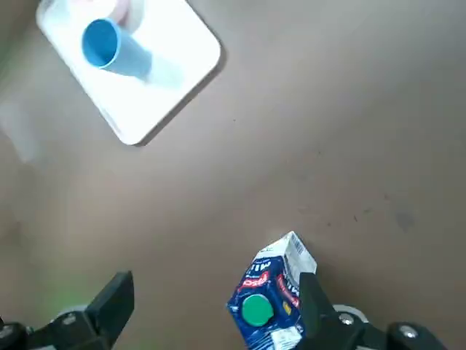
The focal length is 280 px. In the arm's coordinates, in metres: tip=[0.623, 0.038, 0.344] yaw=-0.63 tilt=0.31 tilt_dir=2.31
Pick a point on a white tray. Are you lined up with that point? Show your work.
White tray: pixel (168, 81)
Where the gripper would land: (289, 197)
Offset right in the picture ≈ -0.220 m
Offset up in the picture ≈ 0.212 m
Picture right, in the arm's axes = (cos(yaw), sin(yaw)) = (cos(-0.63), sin(-0.63)) = (0.808, -0.589)
Picture up, in the arm's axes = (-sin(yaw), cos(yaw)) = (0.589, 0.808)
Move = offset right × picture right + offset up × picture up = -0.220 × (0.808, -0.589) + 0.212 × (0.589, 0.808) = (-0.053, 0.301) m
Goal = tip + move = (0.623, 0.038) + (-0.053, 0.301) = (0.570, 0.339) m
Distance to move = √((-0.053)² + 0.301²) = 0.306 m
Lined up (within 0.02 m)? 0.306 ≥ 0.02, so no
